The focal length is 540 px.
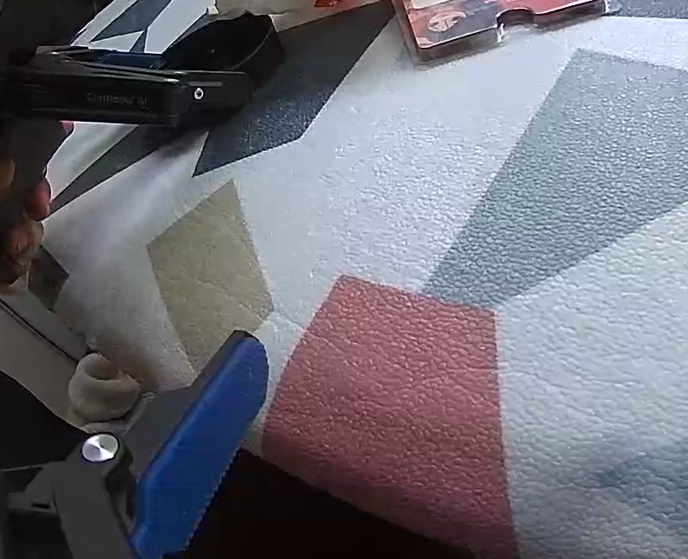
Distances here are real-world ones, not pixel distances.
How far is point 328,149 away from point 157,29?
307mm

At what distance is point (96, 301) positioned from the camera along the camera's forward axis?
235mm

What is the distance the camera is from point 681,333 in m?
0.122

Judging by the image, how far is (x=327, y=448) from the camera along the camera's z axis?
0.155 m

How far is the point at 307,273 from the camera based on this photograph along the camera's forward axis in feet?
0.620

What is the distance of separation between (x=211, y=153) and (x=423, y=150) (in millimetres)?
116

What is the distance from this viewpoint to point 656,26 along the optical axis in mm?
192

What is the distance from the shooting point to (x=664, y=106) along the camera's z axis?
165 mm

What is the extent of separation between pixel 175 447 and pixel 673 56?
8.83 inches

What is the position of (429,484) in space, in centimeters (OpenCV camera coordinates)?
(2.0, 5.6, 13.6)

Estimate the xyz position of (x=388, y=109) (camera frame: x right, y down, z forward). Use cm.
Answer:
(1.8, -7.5, 22.7)

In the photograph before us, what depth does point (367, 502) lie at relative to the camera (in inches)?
5.85

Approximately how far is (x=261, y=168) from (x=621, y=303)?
16.4 cm

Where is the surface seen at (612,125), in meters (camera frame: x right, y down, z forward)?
(0.097, -0.055, 0.170)

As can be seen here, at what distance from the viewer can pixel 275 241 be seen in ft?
0.674

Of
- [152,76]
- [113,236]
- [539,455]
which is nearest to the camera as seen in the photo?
[539,455]

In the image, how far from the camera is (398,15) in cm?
27.7

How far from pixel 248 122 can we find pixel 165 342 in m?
0.124

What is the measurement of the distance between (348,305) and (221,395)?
0.243 ft

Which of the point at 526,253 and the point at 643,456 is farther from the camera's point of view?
the point at 526,253

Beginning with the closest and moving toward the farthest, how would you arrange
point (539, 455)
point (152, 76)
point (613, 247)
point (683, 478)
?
1. point (683, 478)
2. point (539, 455)
3. point (613, 247)
4. point (152, 76)

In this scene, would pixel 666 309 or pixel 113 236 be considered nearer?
pixel 666 309

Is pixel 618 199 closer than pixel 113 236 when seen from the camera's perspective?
Yes
